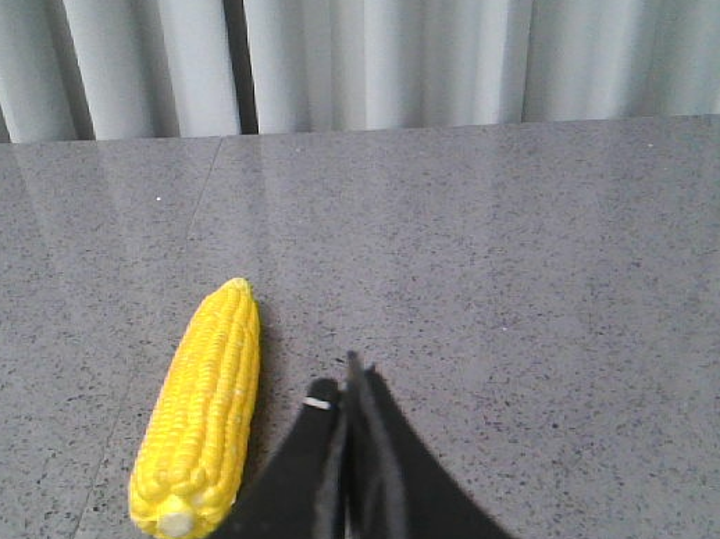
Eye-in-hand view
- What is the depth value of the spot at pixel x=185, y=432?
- 30.2 centimetres.
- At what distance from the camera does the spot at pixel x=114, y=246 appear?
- 52.7 centimetres.
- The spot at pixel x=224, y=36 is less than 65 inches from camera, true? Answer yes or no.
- Yes.
